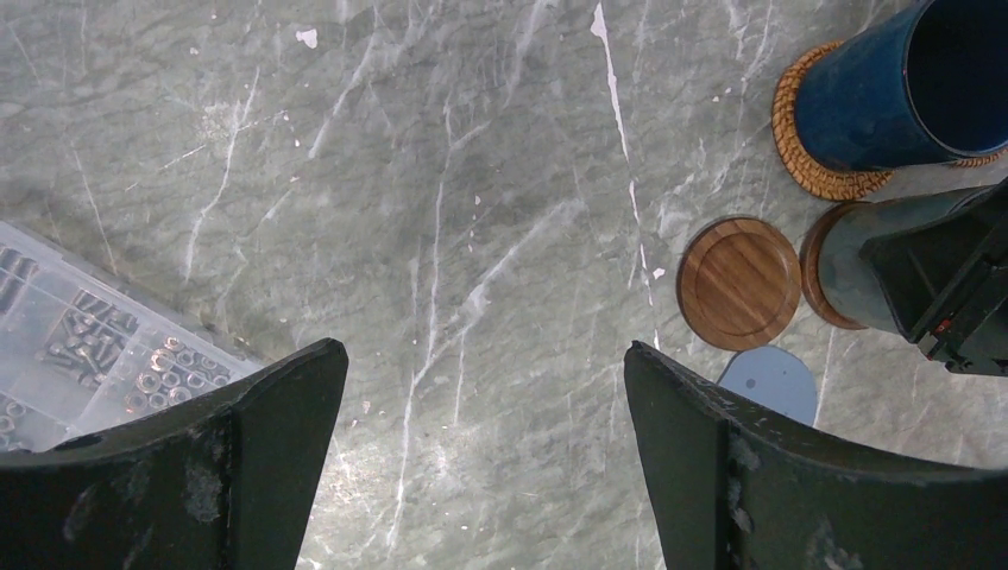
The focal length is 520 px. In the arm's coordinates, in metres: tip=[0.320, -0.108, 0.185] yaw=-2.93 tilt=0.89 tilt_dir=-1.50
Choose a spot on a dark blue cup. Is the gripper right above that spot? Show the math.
Dark blue cup: at (901, 106)
Going straight down, the gripper lands at: (446, 313)
Error right in the picture ≈ 0.228 m
Error up in the picture ≈ 0.112 m
Picture right, in the arm's axes = (cos(yaw), sin(yaw)) = (cos(-2.93), sin(-2.93)) = (-0.978, -0.210)
Picture up, in the arm's axes = (-sin(yaw), cos(yaw)) = (0.210, -0.978)
Move = error right × picture right + error up × picture up = 0.228 × (-0.978, -0.210) + 0.112 × (0.210, -0.978) = (-0.199, -0.157) m
Target = tip + move = (0.320, -0.108) + (-0.199, -0.157) = (0.121, -0.265) m
Length of the move = √((-0.199)² + (-0.157)²) = 0.253 m
Lined up (within 0.02 m)? 0.253 ≥ 0.02, so no
